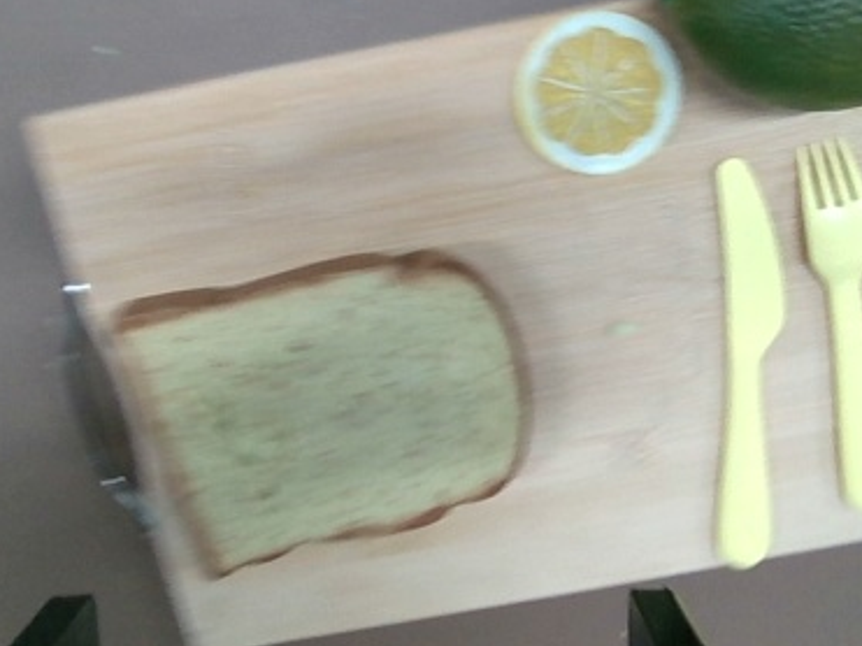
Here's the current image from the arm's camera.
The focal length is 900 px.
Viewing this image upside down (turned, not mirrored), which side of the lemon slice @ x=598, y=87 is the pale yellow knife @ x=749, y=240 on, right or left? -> left
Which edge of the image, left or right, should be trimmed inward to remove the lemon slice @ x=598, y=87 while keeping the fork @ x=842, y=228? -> left
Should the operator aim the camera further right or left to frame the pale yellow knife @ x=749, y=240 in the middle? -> right
